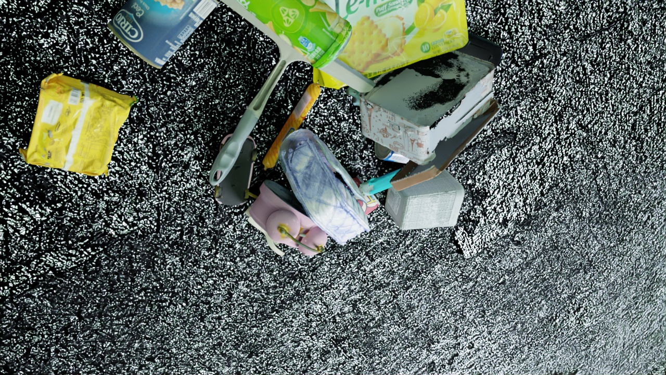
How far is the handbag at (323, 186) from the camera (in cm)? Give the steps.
Endpoints: (289, 134), (357, 235)
Physical span ≈ 18.4 cm
Span in the image = √((357 − 289)² + (235 − 134)²) = 122 px
Focal length ≈ 480 px
Distance from the camera = focal length × physical span ÷ span in the image = 480 × 18.4 ÷ 122 = 72.4 cm
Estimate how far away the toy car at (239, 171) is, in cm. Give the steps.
Endpoints: (255, 141), (216, 200)
Physical span ≈ 10.9 cm
Span in the image = √((255 − 216)² + (200 − 141)²) = 71 px
Distance from the camera = focal length × physical span ÷ span in the image = 480 × 10.9 ÷ 71 = 73.7 cm
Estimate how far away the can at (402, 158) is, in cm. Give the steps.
Endpoints: (374, 149), (433, 160)
Physical span ≈ 10.4 cm
Span in the image = √((433 − 374)² + (160 − 149)²) = 60 px
Distance from the camera = focal length × physical span ÷ span in the image = 480 × 10.4 ÷ 60 = 83.2 cm
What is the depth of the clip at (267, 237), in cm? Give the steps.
Endpoints: (246, 209), (281, 256)
Physical span ≈ 9.9 cm
Span in the image = √((281 − 246)² + (256 − 209)²) = 59 px
Distance from the camera = focal length × physical span ÷ span in the image = 480 × 9.9 ÷ 59 = 80.5 cm
